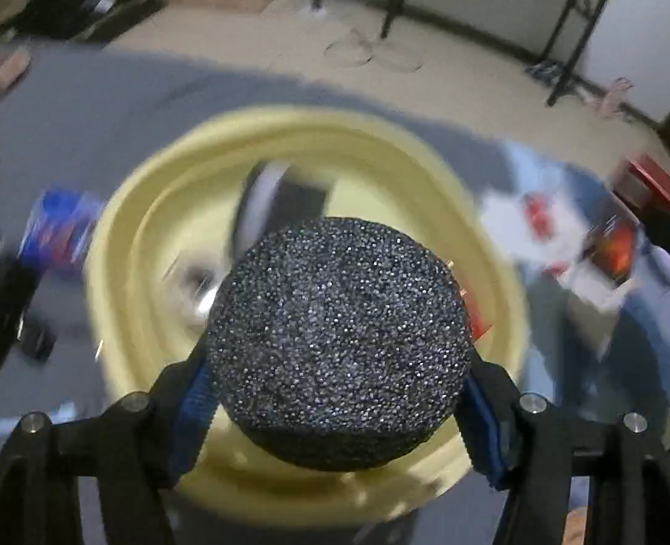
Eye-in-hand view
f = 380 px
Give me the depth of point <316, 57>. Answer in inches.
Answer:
46.4 inches
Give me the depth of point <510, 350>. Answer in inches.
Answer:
8.6 inches
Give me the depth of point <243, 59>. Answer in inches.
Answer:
43.8 inches
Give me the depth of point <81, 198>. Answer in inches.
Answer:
8.2 inches
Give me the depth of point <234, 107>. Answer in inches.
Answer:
11.9 inches
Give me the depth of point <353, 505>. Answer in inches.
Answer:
6.1 inches
